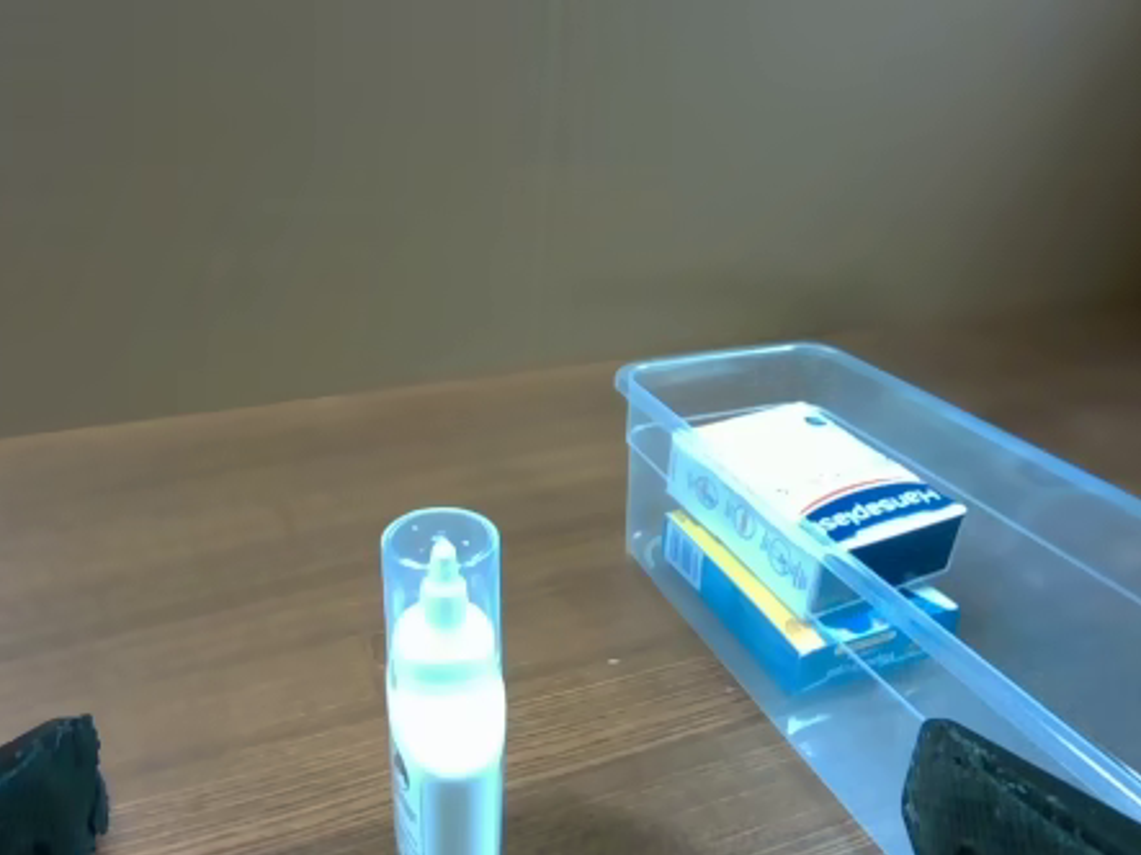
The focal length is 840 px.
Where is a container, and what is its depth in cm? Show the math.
Position in the image: (1134, 660)
Edge pixels: (873, 837), (1061, 462)
Apparent size = sqrt((1061 - 873)^2 + (837 - 462)^2) = 419 px
Physical size: about 16.3 cm
Distance from the camera = focal length * physical size / apparent size = 840 * 16.3 / 419 = 32.7 cm
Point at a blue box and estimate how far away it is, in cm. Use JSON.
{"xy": [802, 657], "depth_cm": 30.8}
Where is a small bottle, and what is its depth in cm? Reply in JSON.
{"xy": [431, 655], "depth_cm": 17.6}
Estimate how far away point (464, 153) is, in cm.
57.4
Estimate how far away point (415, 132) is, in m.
0.56
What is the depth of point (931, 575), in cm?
35.5
